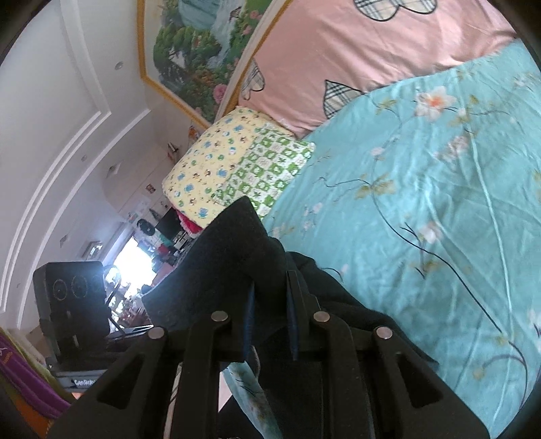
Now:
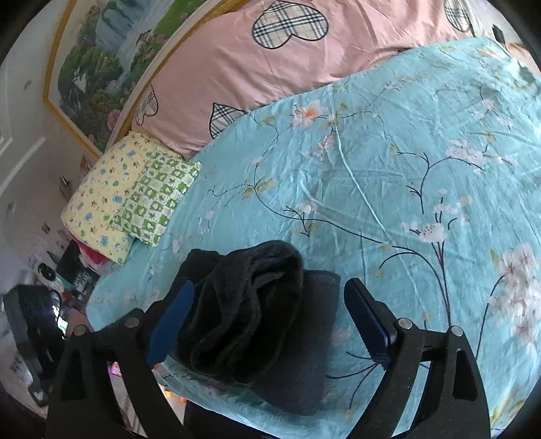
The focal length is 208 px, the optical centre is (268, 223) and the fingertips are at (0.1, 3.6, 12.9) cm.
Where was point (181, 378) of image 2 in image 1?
[234, 379]
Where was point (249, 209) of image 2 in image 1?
[362, 214]
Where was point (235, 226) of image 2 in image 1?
[343, 231]
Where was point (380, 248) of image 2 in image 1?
[496, 337]
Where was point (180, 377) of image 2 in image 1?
[234, 378]
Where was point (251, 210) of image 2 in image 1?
[364, 216]
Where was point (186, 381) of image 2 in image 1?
[238, 386]
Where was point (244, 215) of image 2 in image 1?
[355, 220]
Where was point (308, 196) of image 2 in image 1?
[433, 217]
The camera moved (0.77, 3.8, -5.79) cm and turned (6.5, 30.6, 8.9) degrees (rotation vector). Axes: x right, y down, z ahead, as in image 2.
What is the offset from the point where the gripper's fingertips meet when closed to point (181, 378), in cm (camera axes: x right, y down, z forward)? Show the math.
Match in image 1: (234, 379)
Lens distortion: noticeable, but triangulation still works here
Corrected for the turn = (234, 379) rotated by (-6.5, -30.6, -8.9) degrees = (123, 484)
Disparity in y = 484 - 378 = 106 px
Pixels from centre = 484 - 223 = 261 px
Depth = (focal length × move down - pixels from centre × move ahead) / disparity = (208 × 3.8 - 261 × (-5.79)) / 106 = (790.4 - (-1511.19)) / 106 = 2301.59 / 106 = 21.7 cm
Right of the camera ≈ -12.6 cm
Down from the camera ≈ 22.3 cm
From the fingertips = (right, down, depth) - fingertips = (-12.6, 22.3, 21.7) - (0.1, 3.6, 12.9) = (-12.7, 18.7, 8.8) cm
If I closed now, would that point be between the fingertips? no
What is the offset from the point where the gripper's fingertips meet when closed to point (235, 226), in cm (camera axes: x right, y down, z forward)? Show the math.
Match in image 1: (343, 231)
Lens distortion: small
Corrected for the turn = (343, 231) rotated by (-6.5, -30.6, -8.9) degrees = (231, 252)
Disparity in y = 252 - 226 = 26 px
Pixels from centre = 252 - 223 = 29 px
Depth = (focal length × move down - pixels from centre × move ahead) / disparity = (208 × 3.8 - 29 × (-5.79)) / 26 = (790.4 - (-167.91)) / 26 = 958.31 / 26 = 36.9 cm
Right of the camera = (x - centre x) × depth / focal length = (235 - 268) × 36.9 / 208 = -5.9 cm
Down from the camera = (y - centre y) × depth / focal length = (226 - 223) × 36.9 / 208 = 0.5 cm
From the fingertips = (right, down, depth) - fingertips = (-5.9, 0.5, 36.9) - (0.1, 3.6, 12.9) = (-6.0, -3.1, 24.0) cm
If I closed now, would that point be between the fingertips? no
